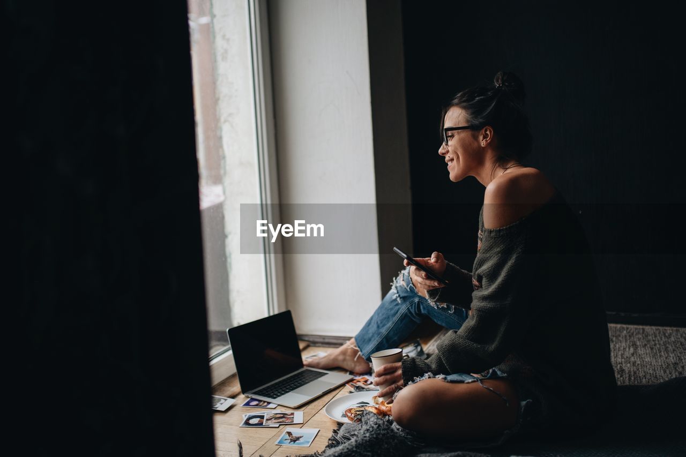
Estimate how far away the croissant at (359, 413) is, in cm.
174.6
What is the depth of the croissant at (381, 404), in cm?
168.0
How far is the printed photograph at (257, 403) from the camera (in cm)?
199.4
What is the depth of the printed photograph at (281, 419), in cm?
186.3
